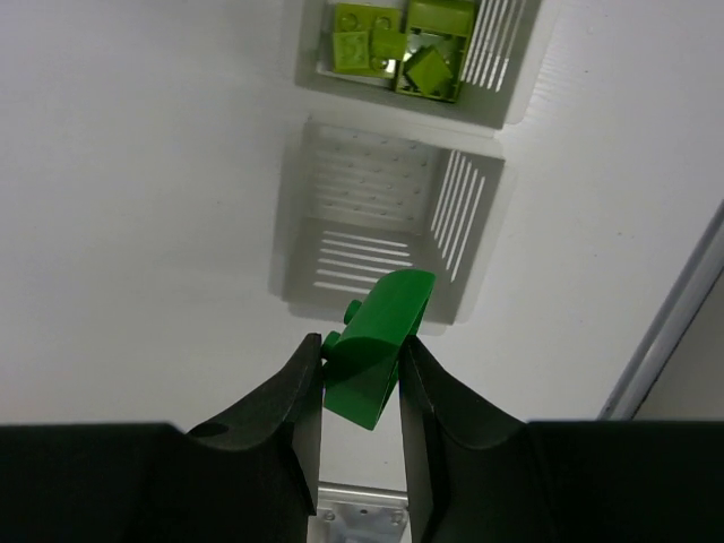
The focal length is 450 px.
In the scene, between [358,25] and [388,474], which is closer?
[358,25]

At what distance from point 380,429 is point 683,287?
0.25 metres

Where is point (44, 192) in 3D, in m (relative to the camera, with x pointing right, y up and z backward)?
(-0.198, 0.051, -0.268)

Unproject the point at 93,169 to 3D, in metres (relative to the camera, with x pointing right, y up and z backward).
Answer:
(-0.165, 0.064, -0.262)

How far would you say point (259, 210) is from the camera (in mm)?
277

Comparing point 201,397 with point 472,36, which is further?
point 201,397

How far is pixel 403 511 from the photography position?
402 millimetres

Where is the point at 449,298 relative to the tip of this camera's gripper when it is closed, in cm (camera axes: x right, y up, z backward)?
(3.9, 1.2, -5.5)

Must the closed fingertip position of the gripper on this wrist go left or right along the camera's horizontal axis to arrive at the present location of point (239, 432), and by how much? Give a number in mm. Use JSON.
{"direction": "left", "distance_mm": 18}

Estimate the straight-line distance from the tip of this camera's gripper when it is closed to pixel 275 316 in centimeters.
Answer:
17.5

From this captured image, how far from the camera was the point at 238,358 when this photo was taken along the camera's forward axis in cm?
32.7

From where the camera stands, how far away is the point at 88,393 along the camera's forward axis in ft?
1.11

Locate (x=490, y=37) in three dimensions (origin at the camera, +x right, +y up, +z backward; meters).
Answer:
(0.052, 0.104, -0.191)

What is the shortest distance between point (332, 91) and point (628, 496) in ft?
0.52

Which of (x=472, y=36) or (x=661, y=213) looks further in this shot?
(x=661, y=213)

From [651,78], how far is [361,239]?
0.613 feet

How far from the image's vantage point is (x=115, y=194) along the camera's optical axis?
0.27 metres

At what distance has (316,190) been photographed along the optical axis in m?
0.27

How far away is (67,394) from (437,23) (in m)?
0.36

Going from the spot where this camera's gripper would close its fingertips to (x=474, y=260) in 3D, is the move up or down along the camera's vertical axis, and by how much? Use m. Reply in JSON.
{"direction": "up", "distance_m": 0.028}

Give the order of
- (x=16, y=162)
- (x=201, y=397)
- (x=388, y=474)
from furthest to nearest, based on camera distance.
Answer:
(x=388, y=474) > (x=201, y=397) > (x=16, y=162)

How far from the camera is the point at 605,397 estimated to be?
356 millimetres

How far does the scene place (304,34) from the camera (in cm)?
15.4

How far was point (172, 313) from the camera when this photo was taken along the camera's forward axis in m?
0.31

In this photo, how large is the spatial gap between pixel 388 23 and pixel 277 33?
0.06 meters

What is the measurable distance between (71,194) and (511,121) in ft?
0.85

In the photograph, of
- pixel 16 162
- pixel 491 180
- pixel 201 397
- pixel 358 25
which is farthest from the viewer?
pixel 201 397
